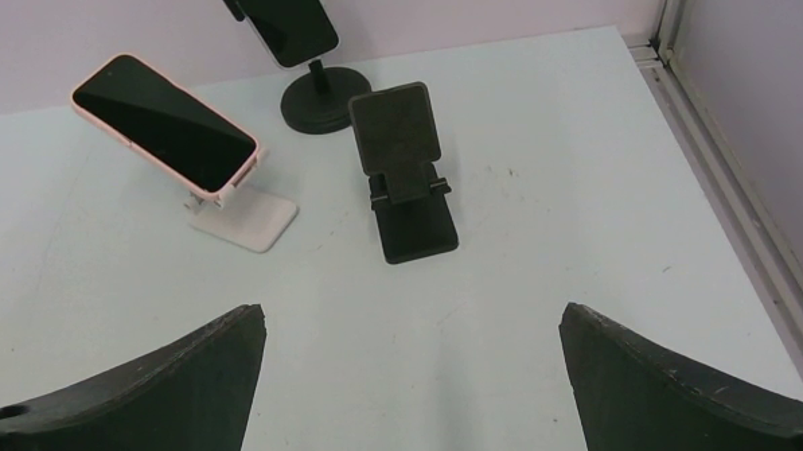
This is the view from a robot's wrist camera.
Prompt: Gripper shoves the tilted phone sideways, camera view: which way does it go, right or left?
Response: left

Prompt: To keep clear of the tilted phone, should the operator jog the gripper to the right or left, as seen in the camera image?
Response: right

